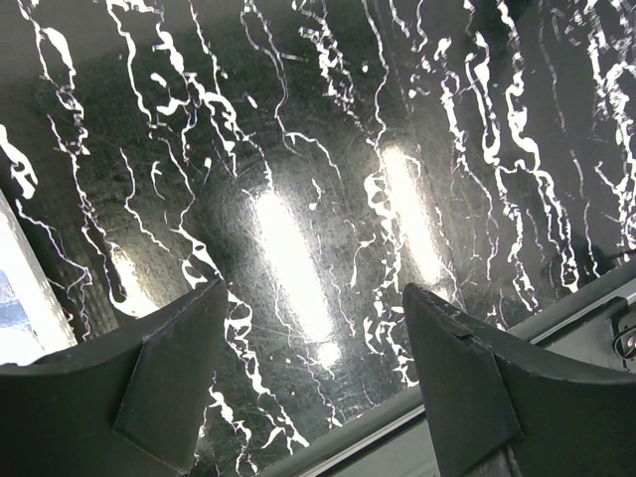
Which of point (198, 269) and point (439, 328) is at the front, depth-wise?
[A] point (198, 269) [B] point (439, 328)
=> [B]
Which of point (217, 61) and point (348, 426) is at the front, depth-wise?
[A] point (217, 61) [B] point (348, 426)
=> [A]
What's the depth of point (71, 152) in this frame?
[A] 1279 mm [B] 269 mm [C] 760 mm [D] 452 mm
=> [B]
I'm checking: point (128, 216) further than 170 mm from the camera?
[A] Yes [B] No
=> [A]
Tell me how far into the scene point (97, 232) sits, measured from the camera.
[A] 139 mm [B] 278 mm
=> [B]
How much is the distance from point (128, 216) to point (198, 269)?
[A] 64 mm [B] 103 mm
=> [A]
